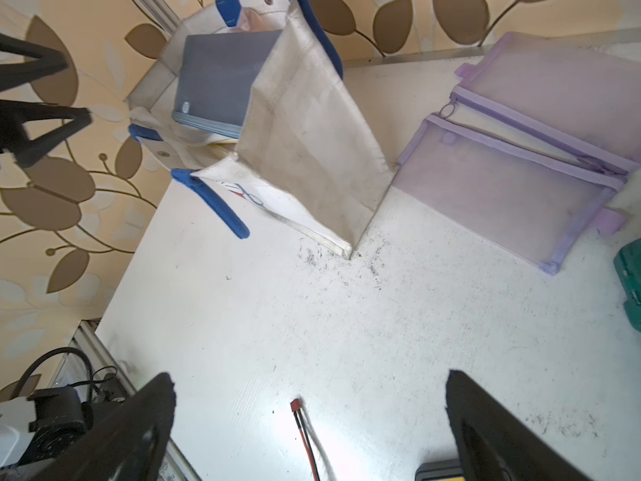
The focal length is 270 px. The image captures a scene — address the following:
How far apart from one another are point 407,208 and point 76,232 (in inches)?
30.36

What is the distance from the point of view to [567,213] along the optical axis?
1.011 feet

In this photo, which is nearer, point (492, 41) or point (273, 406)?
point (273, 406)

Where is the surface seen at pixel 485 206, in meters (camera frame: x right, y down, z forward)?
(0.202, -0.040, 0.344)

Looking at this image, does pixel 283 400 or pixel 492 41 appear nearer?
pixel 283 400

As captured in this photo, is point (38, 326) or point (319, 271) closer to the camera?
point (319, 271)

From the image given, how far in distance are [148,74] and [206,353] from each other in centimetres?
43.1

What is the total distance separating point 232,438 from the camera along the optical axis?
0.394 meters

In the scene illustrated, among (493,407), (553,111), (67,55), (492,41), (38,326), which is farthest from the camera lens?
(38,326)

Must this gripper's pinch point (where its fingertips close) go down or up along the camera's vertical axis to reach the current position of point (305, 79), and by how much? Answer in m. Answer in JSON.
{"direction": "up", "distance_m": 0.196}

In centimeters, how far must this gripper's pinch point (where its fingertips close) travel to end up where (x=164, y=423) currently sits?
4.9

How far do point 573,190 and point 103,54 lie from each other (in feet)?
3.005

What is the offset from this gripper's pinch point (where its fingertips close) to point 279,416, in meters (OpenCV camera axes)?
(-0.053, 0.178, 0.279)

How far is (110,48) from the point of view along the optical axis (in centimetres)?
60.7

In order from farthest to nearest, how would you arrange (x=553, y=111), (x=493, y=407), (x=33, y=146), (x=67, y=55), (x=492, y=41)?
1. (x=67, y=55)
2. (x=492, y=41)
3. (x=553, y=111)
4. (x=33, y=146)
5. (x=493, y=407)

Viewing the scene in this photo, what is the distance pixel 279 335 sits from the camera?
0.413 m

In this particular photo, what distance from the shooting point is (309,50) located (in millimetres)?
249

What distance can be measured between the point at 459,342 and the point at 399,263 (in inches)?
4.24

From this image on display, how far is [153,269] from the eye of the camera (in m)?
0.604

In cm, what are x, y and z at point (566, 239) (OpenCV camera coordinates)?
(25.9, -0.1, 30.1)

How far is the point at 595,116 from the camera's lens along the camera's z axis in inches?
12.78

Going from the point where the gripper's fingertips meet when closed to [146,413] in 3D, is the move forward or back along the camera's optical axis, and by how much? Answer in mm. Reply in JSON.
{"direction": "back", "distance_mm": 18}

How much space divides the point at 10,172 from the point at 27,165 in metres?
0.402

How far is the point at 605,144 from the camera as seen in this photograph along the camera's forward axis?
1.027 ft

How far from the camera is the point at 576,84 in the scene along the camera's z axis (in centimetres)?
34.3

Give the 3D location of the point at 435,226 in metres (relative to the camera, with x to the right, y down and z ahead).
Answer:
(0.149, -0.018, 0.363)

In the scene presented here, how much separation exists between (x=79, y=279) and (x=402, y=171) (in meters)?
0.813
